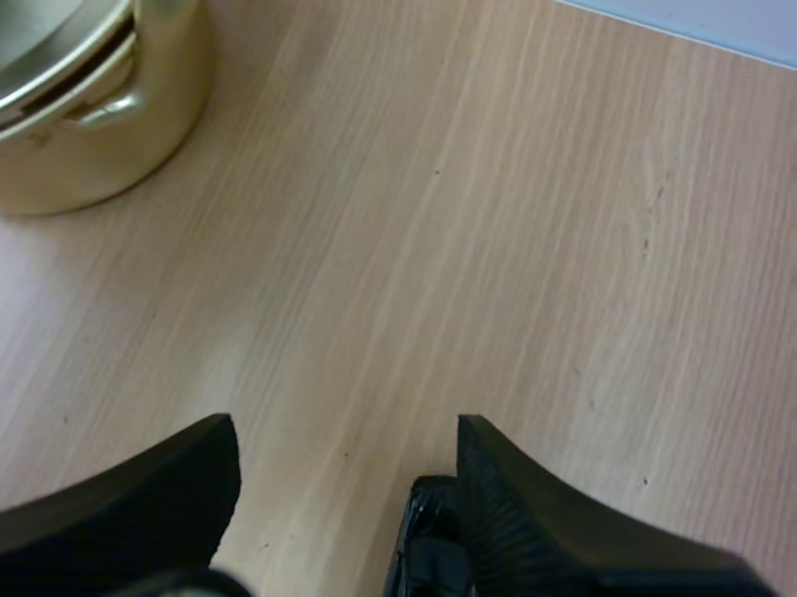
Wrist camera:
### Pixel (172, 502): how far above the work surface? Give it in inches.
3.1 inches.

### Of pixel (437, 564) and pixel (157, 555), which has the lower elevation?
Pixel (437, 564).

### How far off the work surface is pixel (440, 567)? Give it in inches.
0.8 inches.

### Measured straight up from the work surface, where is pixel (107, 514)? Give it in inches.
3.9 inches.

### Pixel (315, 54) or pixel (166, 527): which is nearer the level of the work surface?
Pixel (315, 54).

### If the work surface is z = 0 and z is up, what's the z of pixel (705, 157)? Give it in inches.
0.0 inches.

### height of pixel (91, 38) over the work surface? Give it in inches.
3.0 inches.

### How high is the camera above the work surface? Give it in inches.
7.0 inches.

